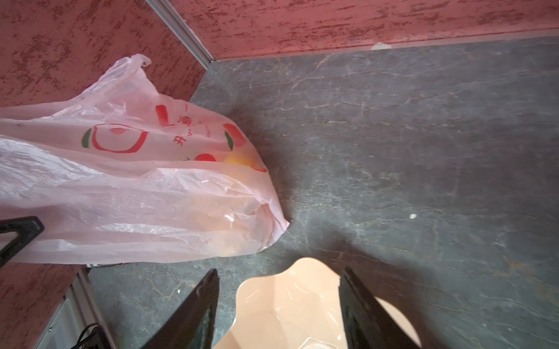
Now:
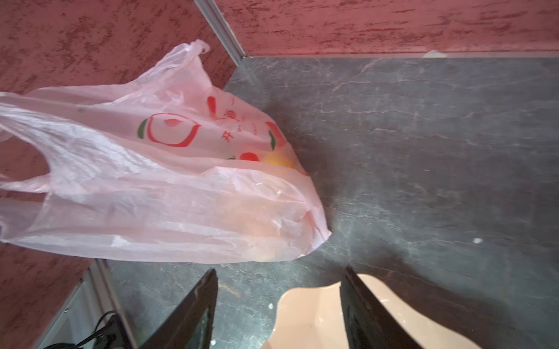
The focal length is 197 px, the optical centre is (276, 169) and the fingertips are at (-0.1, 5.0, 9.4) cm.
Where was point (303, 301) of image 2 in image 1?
[260, 289]
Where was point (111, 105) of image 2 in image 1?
[50, 119]
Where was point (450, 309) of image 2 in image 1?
[390, 280]
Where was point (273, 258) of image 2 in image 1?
[235, 252]
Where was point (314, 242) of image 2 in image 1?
[274, 233]
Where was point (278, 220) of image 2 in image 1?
[230, 214]
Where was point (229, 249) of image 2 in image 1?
[182, 245]
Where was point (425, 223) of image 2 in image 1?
[370, 205]
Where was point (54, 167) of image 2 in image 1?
out of view
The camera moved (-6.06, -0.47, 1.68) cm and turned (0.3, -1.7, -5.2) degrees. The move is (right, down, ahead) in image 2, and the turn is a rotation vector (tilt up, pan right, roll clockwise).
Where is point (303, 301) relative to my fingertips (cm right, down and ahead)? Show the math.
Match in image 1: (260, 289)
Lens distortion: small
With the camera's turn undone = (260, 289) rotated by (-0.3, 1.7, 5.2) degrees = (255, 288)
Disparity in x = 255 - 303 = -48 px
Pixels from centre = 255 - 276 = -21 px
Depth = (focal length * move right - pixels from centre * move ahead) / disparity = (197 * (-6.06) - (-21) * 1.68) / (-48) = (-1193.82 - (-35.28)) / (-48) = -1158.54 / (-48) = 24.1 cm
Right of the camera: about 3.4 cm
Down from the camera: about 15.2 cm
From the fingertips = (right, down, depth) - fingertips = (3.4, 15.2, 24.1) - (-0.1, 5.0, 9.4) = (3.5, 10.2, 14.7) cm
Between the fingers? no
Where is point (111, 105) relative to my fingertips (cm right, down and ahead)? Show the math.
Match in image 1: (50, 119)
Lens distortion: small
With the camera's turn undone = (50, 119) rotated by (-0.3, 1.7, 5.2) degrees = (69, 102)
Disparity in x = 69 - 111 = -42 px
Pixels from centre = 69 - 276 = -207 px
Depth = (focal length * move right - pixels from centre * move ahead) / disparity = (197 * (-6.06) - (-207) * 1.68) / (-42) = (-1193.82 - (-347.76)) / (-42) = -846.06 / (-42) = 20.1 cm
Right of the camera: about -16.9 cm
Down from the camera: about -6.1 cm
From the fingertips = (right, down, depth) - fingertips = (-16.9, -6.1, 20.1) - (-0.1, 5.0, 9.4) = (-16.8, -11.1, 10.7) cm
Between the fingers? no
